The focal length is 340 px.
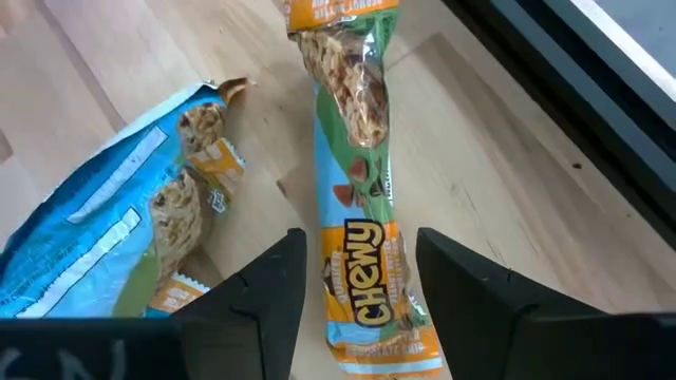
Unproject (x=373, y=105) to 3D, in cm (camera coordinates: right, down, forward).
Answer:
(1.2, -2.6, 10.8)

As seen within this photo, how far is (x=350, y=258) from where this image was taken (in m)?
0.110

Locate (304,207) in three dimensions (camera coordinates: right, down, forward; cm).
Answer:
(-1.2, 0.8, 13.3)

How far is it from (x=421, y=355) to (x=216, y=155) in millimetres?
93

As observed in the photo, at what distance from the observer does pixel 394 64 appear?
5.30 inches

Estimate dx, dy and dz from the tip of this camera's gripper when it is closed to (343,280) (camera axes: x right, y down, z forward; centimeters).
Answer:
(-0.8, 1.1, 0.1)

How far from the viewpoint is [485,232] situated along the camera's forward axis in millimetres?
123

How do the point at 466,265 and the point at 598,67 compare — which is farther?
the point at 598,67

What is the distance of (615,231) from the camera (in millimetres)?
117

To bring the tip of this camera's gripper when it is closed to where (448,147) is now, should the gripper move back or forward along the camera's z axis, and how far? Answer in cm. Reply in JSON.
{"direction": "forward", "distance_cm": 1.9}

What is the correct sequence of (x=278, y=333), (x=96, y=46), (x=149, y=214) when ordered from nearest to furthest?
1. (x=278, y=333)
2. (x=149, y=214)
3. (x=96, y=46)

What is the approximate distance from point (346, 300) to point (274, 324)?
0.156 feet

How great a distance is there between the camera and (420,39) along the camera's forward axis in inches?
5.29

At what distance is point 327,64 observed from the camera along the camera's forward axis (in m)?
0.110

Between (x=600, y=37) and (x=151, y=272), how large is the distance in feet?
0.525

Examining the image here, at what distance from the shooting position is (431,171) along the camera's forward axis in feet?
0.420

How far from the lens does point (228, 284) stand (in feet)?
0.227

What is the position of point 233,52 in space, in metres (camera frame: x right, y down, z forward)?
(-0.043, -0.057, 0.144)

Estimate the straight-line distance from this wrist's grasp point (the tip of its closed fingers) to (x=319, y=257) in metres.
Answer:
0.028

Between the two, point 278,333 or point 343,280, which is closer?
point 278,333

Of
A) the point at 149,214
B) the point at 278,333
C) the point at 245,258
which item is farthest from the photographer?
the point at 245,258

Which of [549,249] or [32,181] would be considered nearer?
[549,249]

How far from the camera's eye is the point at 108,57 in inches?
5.99

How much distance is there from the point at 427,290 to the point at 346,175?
1.64 inches

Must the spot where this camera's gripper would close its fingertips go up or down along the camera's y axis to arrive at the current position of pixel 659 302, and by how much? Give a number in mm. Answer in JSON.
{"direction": "down", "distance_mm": 20}

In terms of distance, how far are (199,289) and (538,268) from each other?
0.122m
